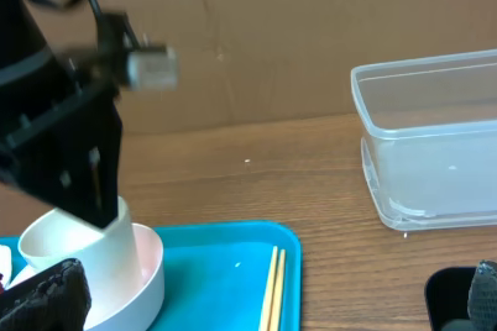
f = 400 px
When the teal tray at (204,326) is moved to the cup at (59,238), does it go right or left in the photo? Left
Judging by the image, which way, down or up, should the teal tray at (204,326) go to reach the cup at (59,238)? Up
